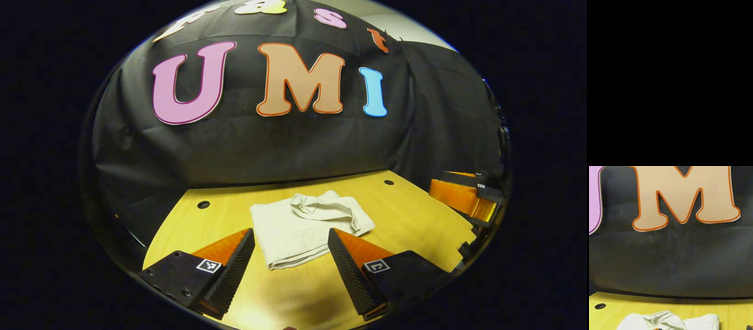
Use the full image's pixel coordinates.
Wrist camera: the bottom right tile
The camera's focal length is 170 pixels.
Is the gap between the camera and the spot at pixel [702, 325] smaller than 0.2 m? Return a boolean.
False

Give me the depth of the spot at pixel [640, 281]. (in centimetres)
68.6 cm

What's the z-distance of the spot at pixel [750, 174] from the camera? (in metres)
0.494 m

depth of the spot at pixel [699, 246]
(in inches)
22.9 in

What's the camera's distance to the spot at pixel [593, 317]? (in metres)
0.591 m

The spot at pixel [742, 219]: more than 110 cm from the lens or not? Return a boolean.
False

